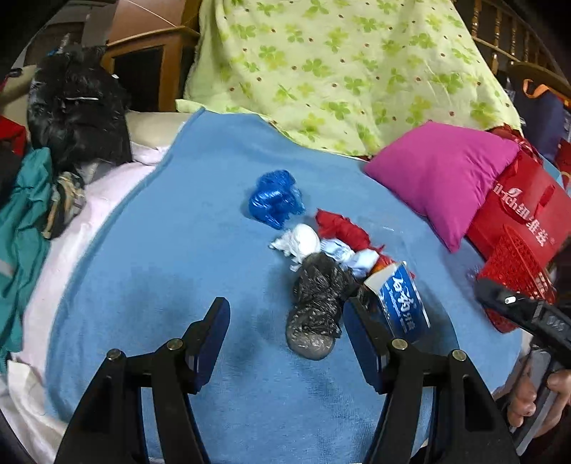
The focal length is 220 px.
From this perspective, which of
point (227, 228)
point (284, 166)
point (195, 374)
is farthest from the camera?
point (284, 166)

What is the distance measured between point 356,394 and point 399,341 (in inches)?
5.80

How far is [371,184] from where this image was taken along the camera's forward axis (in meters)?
0.54

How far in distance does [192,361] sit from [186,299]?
0.560ft

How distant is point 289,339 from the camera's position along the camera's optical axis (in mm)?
173

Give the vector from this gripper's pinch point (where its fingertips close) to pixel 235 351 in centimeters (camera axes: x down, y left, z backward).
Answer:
(6.7, 4.8, -6.0)

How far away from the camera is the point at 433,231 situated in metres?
0.43

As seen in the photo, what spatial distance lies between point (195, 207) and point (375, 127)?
88.0 centimetres

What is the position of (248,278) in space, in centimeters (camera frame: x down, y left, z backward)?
(4.0, 4.4, -25.8)

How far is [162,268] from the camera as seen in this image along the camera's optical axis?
24.1 centimetres

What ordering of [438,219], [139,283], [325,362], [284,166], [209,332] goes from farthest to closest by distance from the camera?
[284,166]
[438,219]
[139,283]
[325,362]
[209,332]

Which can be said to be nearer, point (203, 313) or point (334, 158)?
point (203, 313)

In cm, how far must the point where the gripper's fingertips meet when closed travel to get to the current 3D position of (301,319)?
6.0

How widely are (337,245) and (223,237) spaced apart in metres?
0.16

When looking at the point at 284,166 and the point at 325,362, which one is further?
the point at 284,166

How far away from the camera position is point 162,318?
19.6 centimetres

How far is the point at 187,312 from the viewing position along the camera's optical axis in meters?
0.21

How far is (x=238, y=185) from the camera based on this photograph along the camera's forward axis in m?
0.42

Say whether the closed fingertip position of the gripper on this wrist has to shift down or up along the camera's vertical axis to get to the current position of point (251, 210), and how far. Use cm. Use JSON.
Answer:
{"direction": "up", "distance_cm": 8.7}

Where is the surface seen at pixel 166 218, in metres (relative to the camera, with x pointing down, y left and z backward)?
(-0.042, 0.187, -0.308)

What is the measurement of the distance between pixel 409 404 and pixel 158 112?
952mm

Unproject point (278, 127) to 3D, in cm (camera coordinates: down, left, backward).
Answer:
(-40.1, 2.4, -67.1)

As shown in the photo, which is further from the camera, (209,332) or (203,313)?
(203,313)

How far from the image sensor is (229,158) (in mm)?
498

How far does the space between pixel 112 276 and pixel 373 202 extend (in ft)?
1.64

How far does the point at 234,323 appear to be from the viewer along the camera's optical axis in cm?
21.2

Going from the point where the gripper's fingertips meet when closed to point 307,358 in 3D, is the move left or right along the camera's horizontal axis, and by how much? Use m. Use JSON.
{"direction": "right", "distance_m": 0.020}
